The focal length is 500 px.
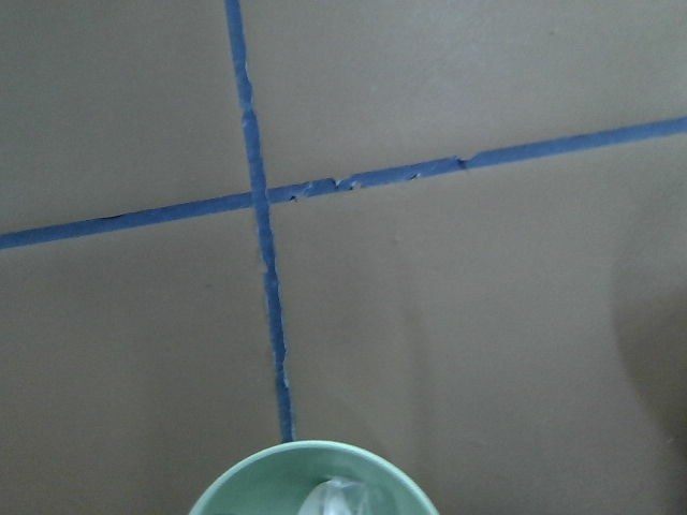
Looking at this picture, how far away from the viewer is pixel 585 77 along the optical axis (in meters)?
0.325

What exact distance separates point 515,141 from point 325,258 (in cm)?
14.4

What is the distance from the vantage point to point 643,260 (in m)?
0.307

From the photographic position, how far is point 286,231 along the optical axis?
0.317 m

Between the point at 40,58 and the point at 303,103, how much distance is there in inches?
7.30

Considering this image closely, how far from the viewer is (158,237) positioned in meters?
0.319

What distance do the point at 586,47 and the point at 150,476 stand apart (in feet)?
1.274

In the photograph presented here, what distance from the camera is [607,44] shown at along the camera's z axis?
0.328 m

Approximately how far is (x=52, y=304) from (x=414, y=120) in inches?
10.31

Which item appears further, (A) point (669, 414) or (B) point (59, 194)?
(B) point (59, 194)

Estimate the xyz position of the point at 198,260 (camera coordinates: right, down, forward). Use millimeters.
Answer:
(-93, 3, 316)

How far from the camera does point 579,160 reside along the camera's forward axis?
31.7cm

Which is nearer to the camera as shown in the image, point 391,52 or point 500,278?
point 500,278

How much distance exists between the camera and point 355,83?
330mm

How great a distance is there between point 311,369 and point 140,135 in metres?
0.191

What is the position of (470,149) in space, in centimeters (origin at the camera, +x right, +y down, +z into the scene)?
(8.1, -6.9, 32.1)

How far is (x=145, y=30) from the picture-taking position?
0.339 m

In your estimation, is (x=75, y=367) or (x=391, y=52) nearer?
(x=75, y=367)

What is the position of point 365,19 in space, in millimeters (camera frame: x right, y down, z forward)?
(14, -160, 337)

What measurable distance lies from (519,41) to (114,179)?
283 mm

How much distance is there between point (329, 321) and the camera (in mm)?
307
